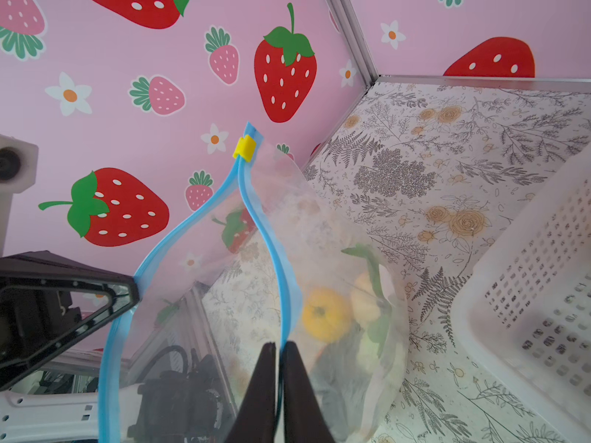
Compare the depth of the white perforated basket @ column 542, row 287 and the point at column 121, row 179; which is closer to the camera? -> The white perforated basket @ column 542, row 287
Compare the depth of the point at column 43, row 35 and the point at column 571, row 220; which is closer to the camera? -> The point at column 571, row 220
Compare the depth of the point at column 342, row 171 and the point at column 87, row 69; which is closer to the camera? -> The point at column 87, row 69
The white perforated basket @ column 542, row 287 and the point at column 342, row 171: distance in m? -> About 0.370 m
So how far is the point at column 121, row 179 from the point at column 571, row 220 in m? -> About 0.685 m
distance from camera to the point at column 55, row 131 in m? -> About 0.409 m
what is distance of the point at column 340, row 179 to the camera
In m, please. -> About 0.566 m
